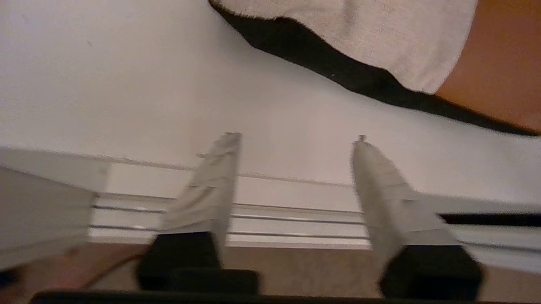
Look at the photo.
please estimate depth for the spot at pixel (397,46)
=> About 24 centimeters.
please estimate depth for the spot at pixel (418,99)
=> About 28 centimeters.
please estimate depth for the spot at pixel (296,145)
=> About 28 centimeters.
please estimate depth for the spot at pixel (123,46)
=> About 25 centimeters.
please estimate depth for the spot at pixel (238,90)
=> About 28 centimeters.
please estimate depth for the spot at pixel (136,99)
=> About 24 centimeters.
